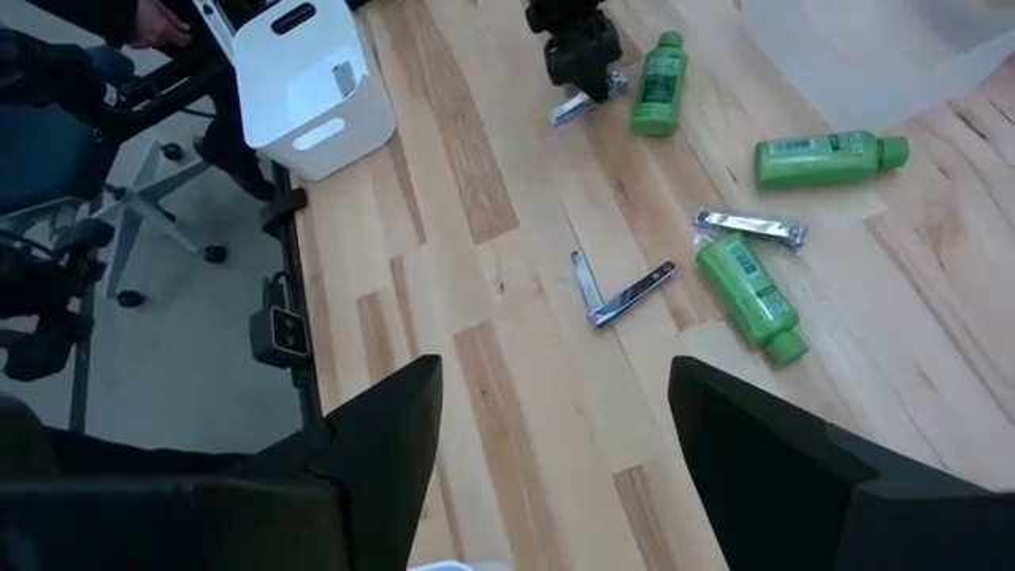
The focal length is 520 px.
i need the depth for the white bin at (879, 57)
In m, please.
Approximately 0.420 m.
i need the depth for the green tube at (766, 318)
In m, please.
Approximately 0.356 m.
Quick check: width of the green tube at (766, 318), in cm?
Approximately 3.4 cm.
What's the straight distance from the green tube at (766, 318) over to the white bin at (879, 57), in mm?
Approximately 253 mm.
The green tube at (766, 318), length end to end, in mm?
Approximately 96 mm.
